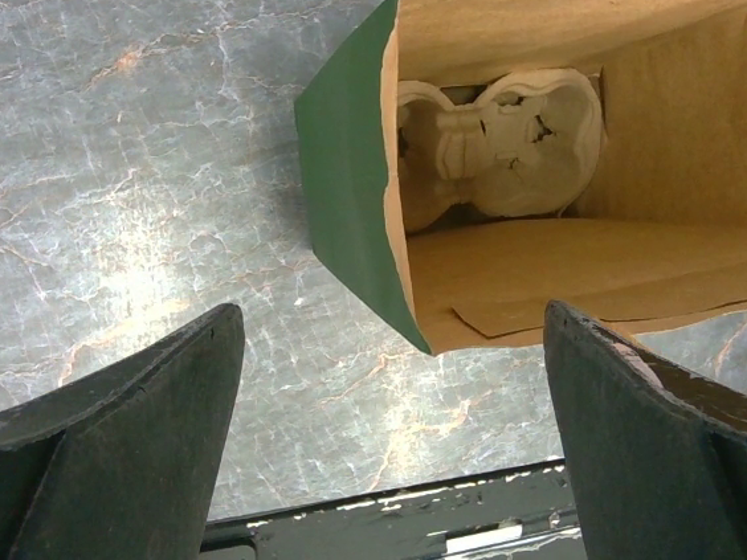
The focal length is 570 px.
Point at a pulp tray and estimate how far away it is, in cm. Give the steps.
Pixel: (503, 143)
Edges: (495, 81), (507, 215)
Size in the image = √((507 - 495)² + (215 - 81)²) = 135 px
Physical size ≈ 10.0 cm
Distance from the camera = focal length · physical size / size in the image = 570 · 10.0 / 135 = 42.2 cm
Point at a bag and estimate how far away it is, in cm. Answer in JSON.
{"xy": [690, 123], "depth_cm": 34.0}
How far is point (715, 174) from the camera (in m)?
0.325
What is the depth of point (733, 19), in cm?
29.7
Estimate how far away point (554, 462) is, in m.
0.501
